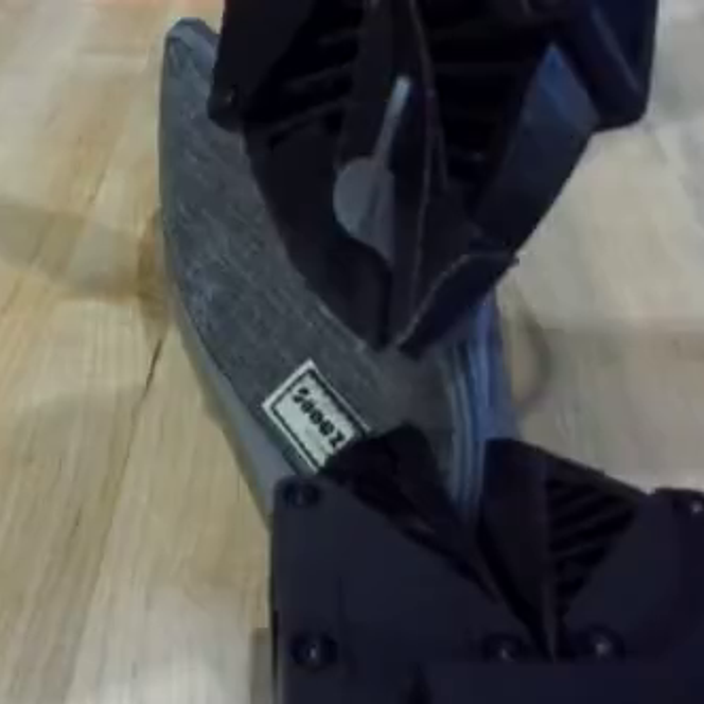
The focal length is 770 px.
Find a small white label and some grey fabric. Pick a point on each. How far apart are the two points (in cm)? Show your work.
Small white label: at (310, 412), depth ~ 20.8 cm
Grey fabric: at (257, 325), depth ~ 21.9 cm
Offset in the image plane ~ 2.8 cm
Depth offset = 21.9 - 20.8 = 1.1 cm
Total distance = sqrt(offset in the image plane**2 + depth offset**2) = sqrt(2.8**2 + 1.1**2) = 3.0 cm
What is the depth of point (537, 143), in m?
0.135
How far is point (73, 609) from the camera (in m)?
0.228
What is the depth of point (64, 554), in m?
0.240
